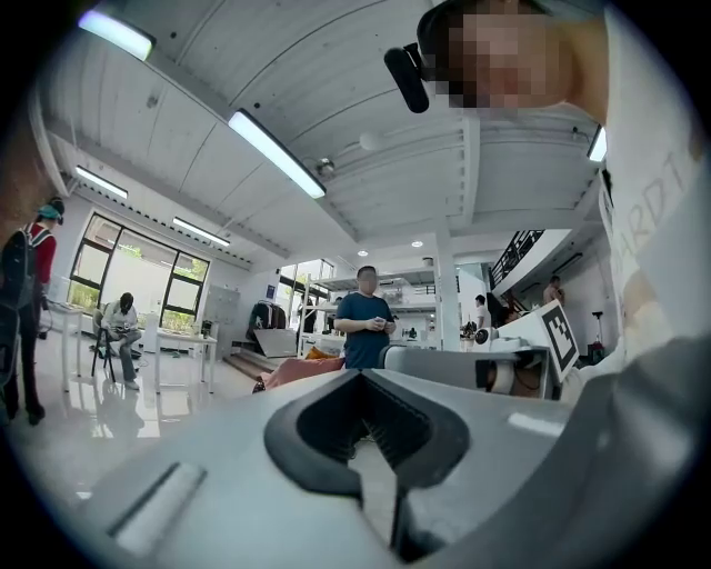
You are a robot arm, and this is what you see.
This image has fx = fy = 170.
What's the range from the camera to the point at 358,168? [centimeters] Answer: 172.0 centimeters or so.
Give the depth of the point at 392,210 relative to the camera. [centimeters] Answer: Maybe 239.7 centimeters.
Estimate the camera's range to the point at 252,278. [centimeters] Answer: Estimated at 502.4 centimeters.
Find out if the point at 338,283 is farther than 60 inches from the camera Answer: yes
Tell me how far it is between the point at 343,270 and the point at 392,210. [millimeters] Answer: Roughly 7209 millimeters in a straight line.
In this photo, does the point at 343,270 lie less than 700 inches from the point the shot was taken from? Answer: yes
